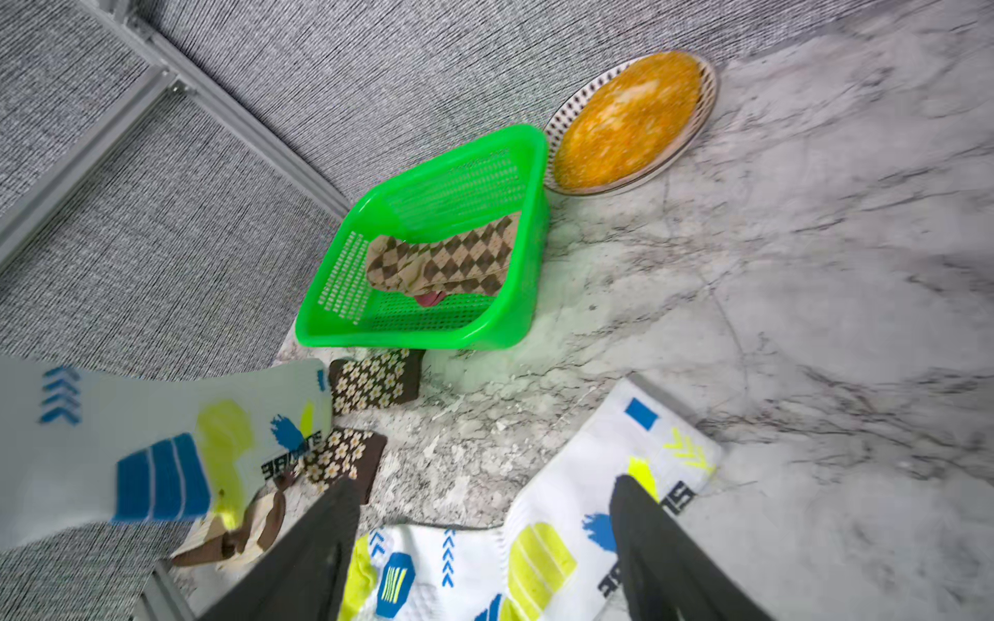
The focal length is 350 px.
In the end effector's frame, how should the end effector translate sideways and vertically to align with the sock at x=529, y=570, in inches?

The gripper should go 1.4 inches right and 8.1 inches down.

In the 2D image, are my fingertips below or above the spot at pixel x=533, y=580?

In the 2D image, the fingertips are above the spot at pixel x=533, y=580.

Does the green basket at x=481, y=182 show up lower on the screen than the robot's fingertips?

No.

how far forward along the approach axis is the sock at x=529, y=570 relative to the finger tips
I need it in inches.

It's 3.6 inches.

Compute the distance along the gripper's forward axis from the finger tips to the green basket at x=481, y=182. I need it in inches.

Close to 17.2 inches.

